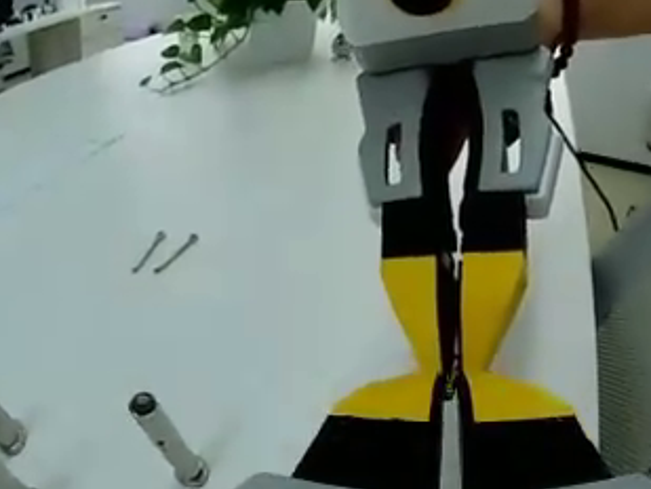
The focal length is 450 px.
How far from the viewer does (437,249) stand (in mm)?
147

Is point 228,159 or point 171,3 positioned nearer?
point 228,159

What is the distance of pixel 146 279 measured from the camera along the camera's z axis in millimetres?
326

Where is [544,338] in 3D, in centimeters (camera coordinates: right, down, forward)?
(13.7, 6.5, 25.9)

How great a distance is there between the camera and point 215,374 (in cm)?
25.6

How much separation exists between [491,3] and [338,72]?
683mm

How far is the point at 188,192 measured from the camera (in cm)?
42.9

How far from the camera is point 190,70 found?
804 millimetres

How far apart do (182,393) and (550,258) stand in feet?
0.936

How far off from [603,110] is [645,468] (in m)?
2.330

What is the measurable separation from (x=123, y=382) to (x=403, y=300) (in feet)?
0.646

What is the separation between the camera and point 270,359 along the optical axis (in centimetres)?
26.5

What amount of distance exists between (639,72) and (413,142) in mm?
2348

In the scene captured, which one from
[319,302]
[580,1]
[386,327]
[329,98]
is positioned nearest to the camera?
[580,1]

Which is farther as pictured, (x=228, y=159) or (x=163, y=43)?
(x=163, y=43)

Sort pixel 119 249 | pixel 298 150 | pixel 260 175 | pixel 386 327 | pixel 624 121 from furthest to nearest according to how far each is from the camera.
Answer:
pixel 624 121
pixel 298 150
pixel 260 175
pixel 119 249
pixel 386 327

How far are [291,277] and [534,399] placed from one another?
246 mm

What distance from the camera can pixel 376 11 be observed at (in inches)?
5.50

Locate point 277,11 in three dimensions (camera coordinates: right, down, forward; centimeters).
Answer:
(-10.5, -40.5, 71.9)

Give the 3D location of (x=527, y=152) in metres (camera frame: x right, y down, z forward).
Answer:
(0.070, -0.031, 0.141)

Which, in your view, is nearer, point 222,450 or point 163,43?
point 222,450

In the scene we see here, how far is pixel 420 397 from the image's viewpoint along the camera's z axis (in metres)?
0.100

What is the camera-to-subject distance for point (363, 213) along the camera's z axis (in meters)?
0.390
